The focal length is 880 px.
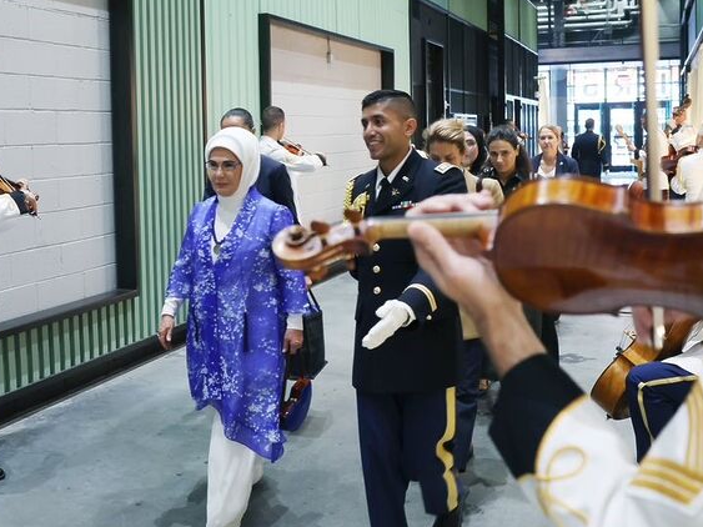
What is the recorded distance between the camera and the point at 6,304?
4875 millimetres

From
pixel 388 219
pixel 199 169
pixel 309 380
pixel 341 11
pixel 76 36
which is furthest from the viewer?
pixel 341 11

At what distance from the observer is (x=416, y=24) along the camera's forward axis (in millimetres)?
11534

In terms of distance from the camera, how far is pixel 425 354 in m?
2.79

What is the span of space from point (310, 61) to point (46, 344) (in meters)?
4.56

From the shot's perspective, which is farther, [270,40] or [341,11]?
[341,11]

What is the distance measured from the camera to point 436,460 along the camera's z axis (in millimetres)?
2885

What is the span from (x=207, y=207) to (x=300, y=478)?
50.3 inches

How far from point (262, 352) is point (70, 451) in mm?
1453

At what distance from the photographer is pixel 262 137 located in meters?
6.71

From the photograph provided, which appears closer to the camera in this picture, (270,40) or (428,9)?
(270,40)

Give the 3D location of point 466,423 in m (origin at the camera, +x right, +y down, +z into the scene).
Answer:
(0.52, 0.72, 3.95)

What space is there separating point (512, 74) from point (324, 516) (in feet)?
50.6

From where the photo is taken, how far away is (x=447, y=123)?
15.2 feet

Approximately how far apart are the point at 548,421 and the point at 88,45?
517cm

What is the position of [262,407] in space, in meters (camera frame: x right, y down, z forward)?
(-0.33, 0.54, 3.34)

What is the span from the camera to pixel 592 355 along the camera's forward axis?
6.04 metres

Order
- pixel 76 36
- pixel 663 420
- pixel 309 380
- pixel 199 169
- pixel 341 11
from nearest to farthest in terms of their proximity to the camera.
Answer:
pixel 663 420 → pixel 309 380 → pixel 76 36 → pixel 199 169 → pixel 341 11

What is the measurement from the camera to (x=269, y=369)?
3.37 meters

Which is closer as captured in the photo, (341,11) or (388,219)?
(388,219)

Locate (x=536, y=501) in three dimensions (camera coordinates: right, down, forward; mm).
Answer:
(191, 245, 903)

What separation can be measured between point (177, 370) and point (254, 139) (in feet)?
8.43

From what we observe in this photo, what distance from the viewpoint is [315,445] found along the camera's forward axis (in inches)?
171
